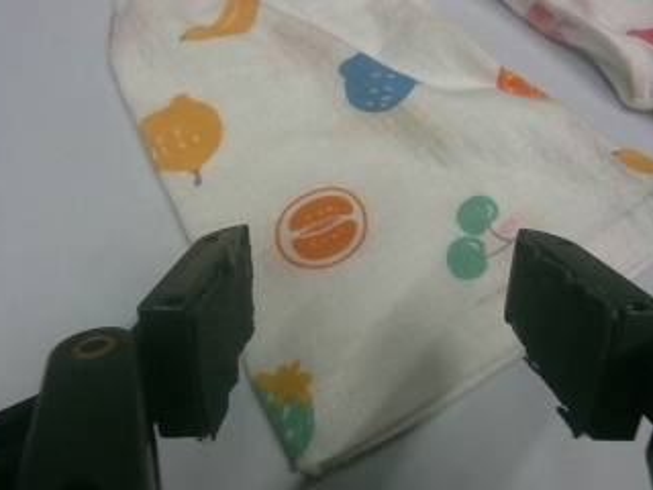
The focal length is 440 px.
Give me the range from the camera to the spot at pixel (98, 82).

0.164 meters

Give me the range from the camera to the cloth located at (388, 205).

0.149 meters

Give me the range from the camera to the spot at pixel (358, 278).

0.135 meters

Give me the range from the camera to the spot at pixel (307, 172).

0.152 meters

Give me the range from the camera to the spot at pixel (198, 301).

0.069 meters

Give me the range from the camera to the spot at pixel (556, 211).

0.155 meters

